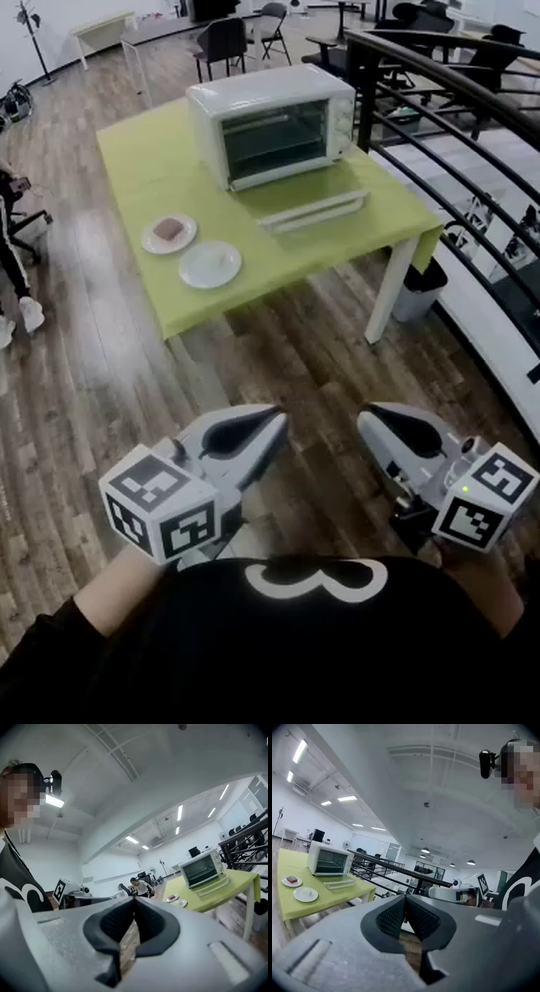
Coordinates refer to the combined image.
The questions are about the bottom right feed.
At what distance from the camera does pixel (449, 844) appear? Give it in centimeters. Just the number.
510.6

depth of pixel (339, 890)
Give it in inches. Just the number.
19.6

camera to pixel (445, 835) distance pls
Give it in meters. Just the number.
4.329

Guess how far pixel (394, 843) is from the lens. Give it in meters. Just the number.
6.275

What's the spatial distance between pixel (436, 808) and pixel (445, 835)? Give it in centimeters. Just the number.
209.1

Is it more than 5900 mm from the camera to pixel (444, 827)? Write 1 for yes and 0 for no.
0

